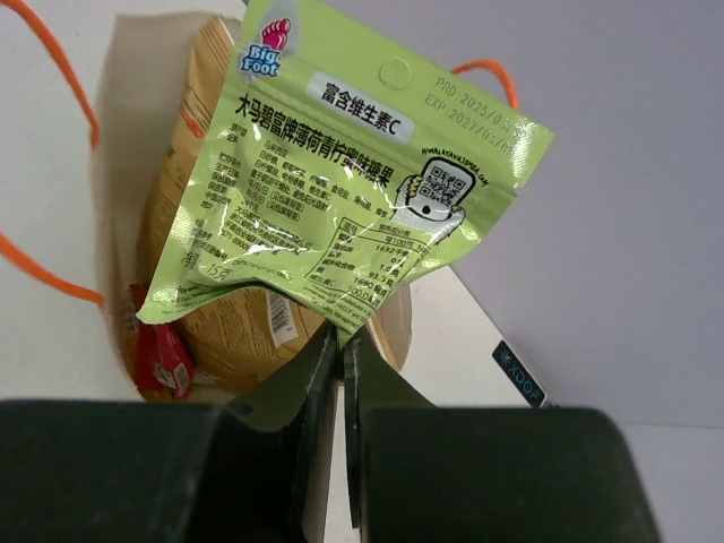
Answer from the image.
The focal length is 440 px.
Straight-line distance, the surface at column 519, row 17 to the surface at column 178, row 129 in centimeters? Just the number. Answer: 29.7
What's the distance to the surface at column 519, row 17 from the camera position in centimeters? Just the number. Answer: 36.9
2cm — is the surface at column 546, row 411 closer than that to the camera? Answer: No
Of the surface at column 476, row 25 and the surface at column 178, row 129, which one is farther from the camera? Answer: surface at column 476, row 25
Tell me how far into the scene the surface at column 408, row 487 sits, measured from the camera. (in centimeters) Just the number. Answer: 3.0
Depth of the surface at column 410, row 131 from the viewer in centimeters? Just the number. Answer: 10.6
